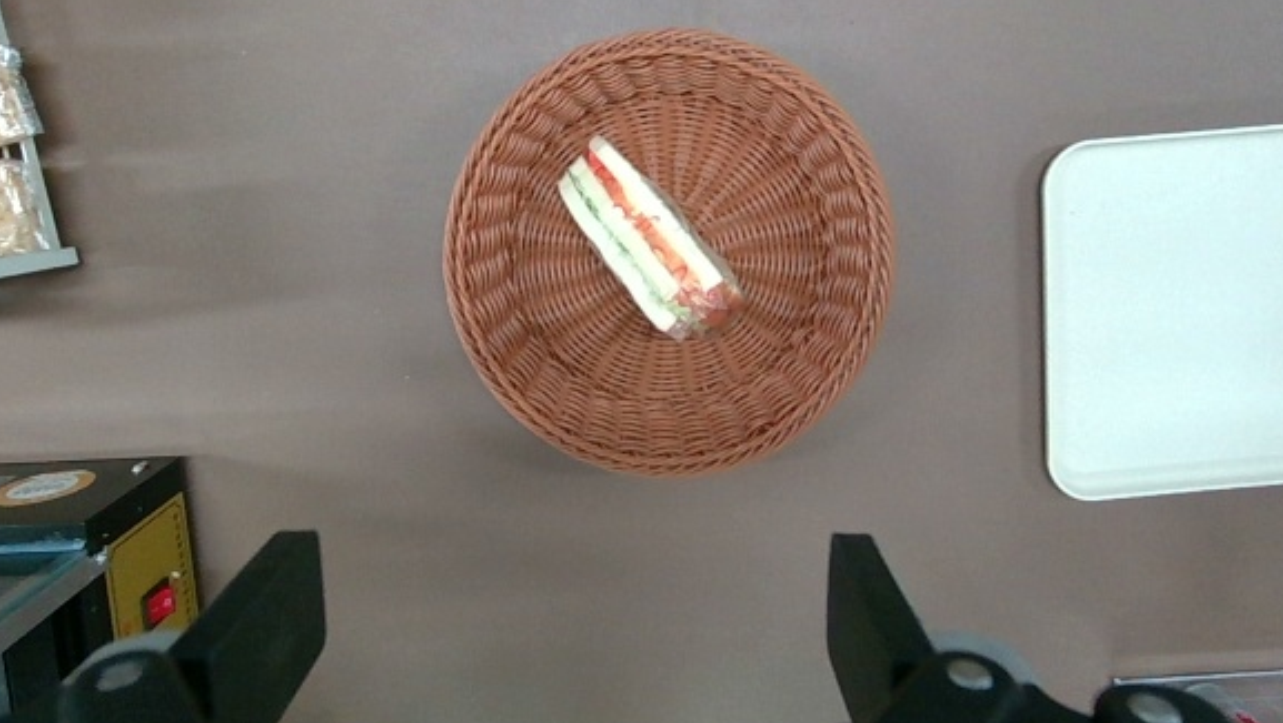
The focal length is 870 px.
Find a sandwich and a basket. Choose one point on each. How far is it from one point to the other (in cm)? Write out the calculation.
Sandwich: at (645, 236), depth ≈ 51.4 cm
Basket: at (512, 370), depth ≈ 58.9 cm
Difference across the image ≈ 12.7 cm
Depth difference = 58.9 - 51.4 = 7.5 cm
Distance = sqrt(difference across the image^2 + depth difference^2) = sqrt(12.7^2 + 7.5^2) = 14.7 cm
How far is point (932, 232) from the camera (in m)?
0.618
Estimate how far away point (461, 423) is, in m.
0.635
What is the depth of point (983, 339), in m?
0.628
